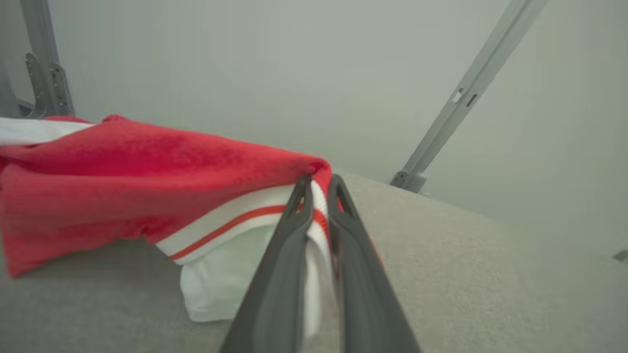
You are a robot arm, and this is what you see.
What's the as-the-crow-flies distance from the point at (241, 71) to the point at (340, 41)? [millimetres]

249 mm

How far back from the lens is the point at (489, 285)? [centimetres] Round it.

28 cm

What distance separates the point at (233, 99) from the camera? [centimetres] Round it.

63 cm

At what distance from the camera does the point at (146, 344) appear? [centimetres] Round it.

15 cm

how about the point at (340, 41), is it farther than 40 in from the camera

no

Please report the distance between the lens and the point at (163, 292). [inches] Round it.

7 in

